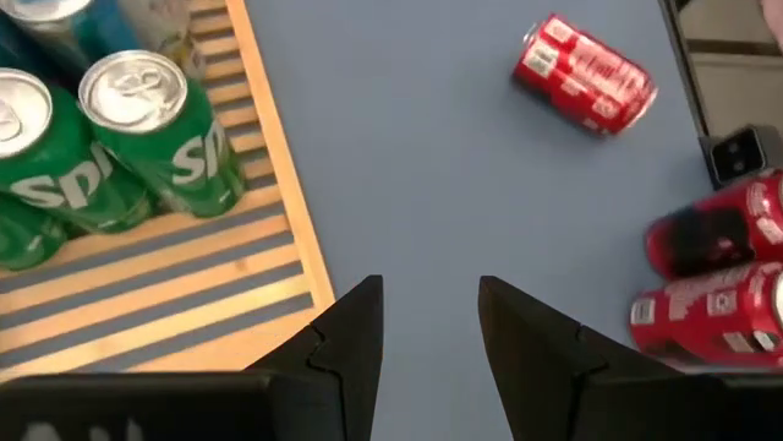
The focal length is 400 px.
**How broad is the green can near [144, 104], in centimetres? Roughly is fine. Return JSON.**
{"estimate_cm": 6}

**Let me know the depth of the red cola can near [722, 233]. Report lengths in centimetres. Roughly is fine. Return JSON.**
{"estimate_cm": 28}

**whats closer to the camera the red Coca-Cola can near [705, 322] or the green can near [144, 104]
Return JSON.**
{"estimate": "green can"}

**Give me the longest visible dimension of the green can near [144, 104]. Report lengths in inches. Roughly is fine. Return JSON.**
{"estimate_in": 5}

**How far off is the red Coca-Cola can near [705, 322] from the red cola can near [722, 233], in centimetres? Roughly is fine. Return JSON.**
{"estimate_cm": 7}

